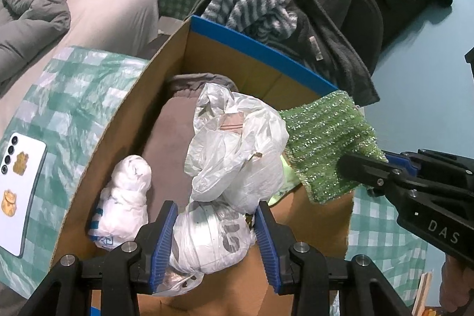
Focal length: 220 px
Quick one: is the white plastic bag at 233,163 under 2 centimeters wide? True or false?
false
